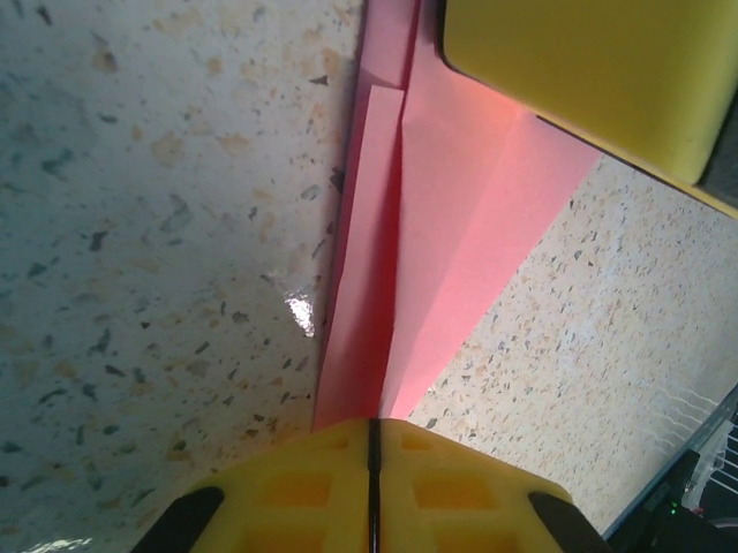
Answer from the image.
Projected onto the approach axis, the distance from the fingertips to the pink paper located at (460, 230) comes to 2.5 cm.
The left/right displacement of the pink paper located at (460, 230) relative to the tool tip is 1.8 cm right.
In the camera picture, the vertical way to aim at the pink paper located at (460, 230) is up.
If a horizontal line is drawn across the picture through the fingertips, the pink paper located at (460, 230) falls above it.
